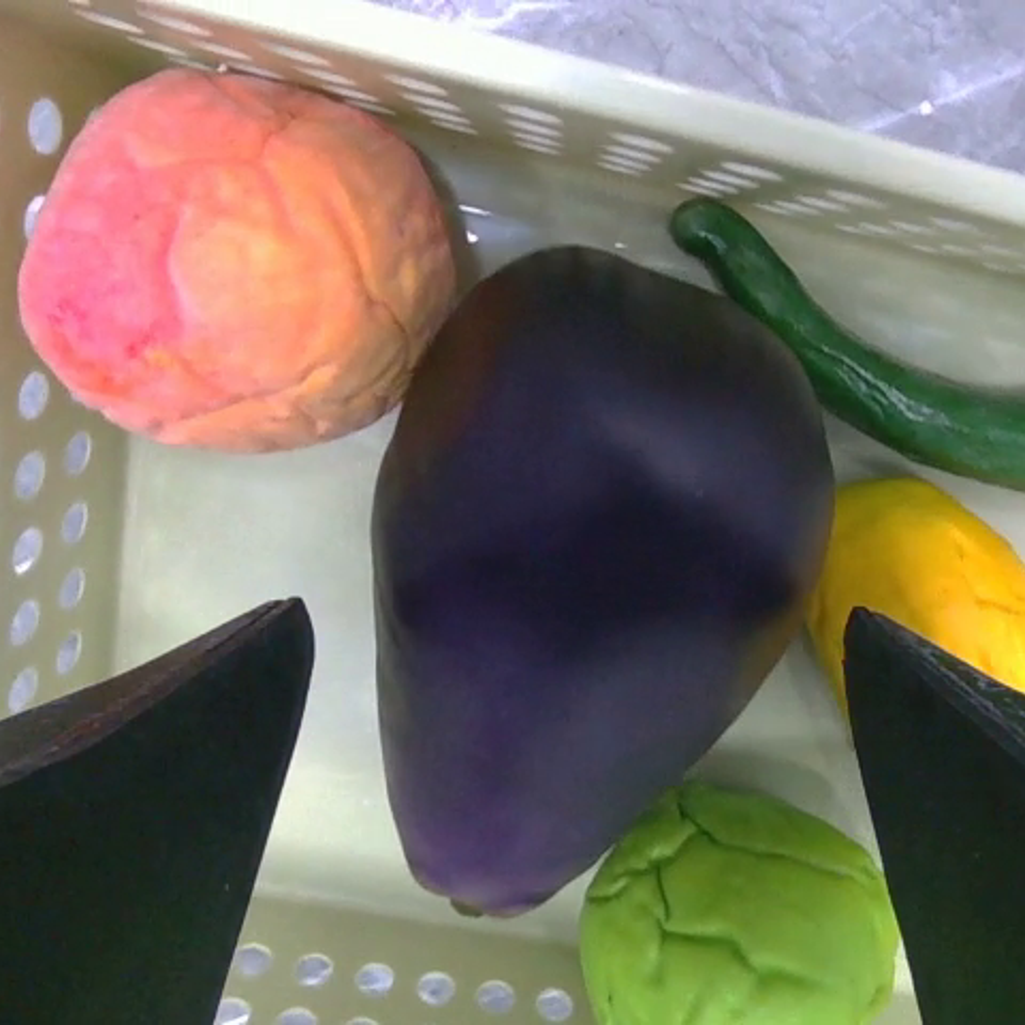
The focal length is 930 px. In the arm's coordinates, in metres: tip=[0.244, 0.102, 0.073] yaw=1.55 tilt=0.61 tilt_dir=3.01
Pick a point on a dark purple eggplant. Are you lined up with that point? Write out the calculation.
Dark purple eggplant: pixel (596, 558)
Spot straight below the gripper: (574, 626)
Gap right in the image ≈ 0.003 m
Gap up in the image ≈ 0.017 m
Image right, in the arm's axes = (cos(yaw), sin(yaw)) = (cos(1.55), sin(1.55)) = (0.021, 1.000)
Image up, in the arm's axes = (-sin(yaw), cos(yaw)) = (-1.000, 0.021)
Move = gap right · image right + gap up · image up = 0.003 · (0.021, 1.000) + 0.017 · (-1.000, 0.021) = (-0.017, 0.003) m
Target = tip + move = (0.244, 0.102) + (-0.017, 0.003) = (0.227, 0.105) m
Length of the move = √((-0.017)² + 0.003²) = 0.017 m
Lined up (within 0.02 m)? 0.017 < 0.02, so yes
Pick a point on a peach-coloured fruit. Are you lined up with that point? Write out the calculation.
Peach-coloured fruit: pixel (233, 259)
Spot straight below the gripper: (574, 626)
Gap right in the image ≈ -0.047 m
Gap up in the image ≈ 0.057 m
Image right, in the arm's axes = (cos(yaw), sin(yaw)) = (cos(1.55), sin(1.55)) = (0.021, 1.000)
Image up, in the arm's axes = (-sin(yaw), cos(yaw)) = (-1.000, 0.021)
Move = gap right · image right + gap up · image up = -0.047 · (0.021, 1.000) + 0.057 · (-1.000, 0.021) = (-0.058, -0.046) m
Target = tip + move = (0.244, 0.102) + (-0.058, -0.046) = (0.186, 0.056) m
Length of the move = √((-0.058)² + (-0.046)²) = 0.074 m
Lined up (within 0.02 m)? 0.074 ≥ 0.02, so no
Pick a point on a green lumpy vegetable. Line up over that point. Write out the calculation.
Green lumpy vegetable: pixel (735, 908)
Spot straight below the gripper: (574, 626)
Gap right in the image ≈ 0.032 m
Gap up in the image ≈ -0.067 m
Image right, in the arm's axes = (cos(yaw), sin(yaw)) = (cos(1.55), sin(1.55)) = (0.021, 1.000)
Image up, in the arm's axes = (-sin(yaw), cos(yaw)) = (-1.000, 0.021)
Move = gap right · image right + gap up · image up = 0.032 · (0.021, 1.000) + (-0.067) · (-1.000, 0.021) = (0.068, 0.031) m
Target = tip + move = (0.244, 0.102) + (0.068, 0.031) = (0.312, 0.133) m
Length of the move = √(0.068² + 0.031²) = 0.075 m
Lined up before the move (within 0.02 m)? 0.075 ≥ 0.02, so no
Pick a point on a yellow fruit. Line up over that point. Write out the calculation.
Yellow fruit: pixel (927, 577)
Spot straight below the gripper: (574, 626)
Gap right in the image ≈ 0.068 m
Gap up in the image ≈ -0.001 m
Image right, in the arm's axes = (cos(yaw), sin(yaw)) = (cos(1.55), sin(1.55)) = (0.021, 1.000)
Image up, in the arm's axes = (-sin(yaw), cos(yaw)) = (-1.000, 0.021)
Move = gap right · image right + gap up · image up = 0.068 · (0.021, 1.000) + (-0.001) · (-1.000, 0.021) = (0.002, 0.068) m
Target = tip + move = (0.244, 0.102) + (0.002, 0.068) = (0.246, 0.170) m
Length of the move = √(0.002² + 0.068²) = 0.068 m
Lined up before the move (within 0.02 m)? 0.068 ≥ 0.02, so no
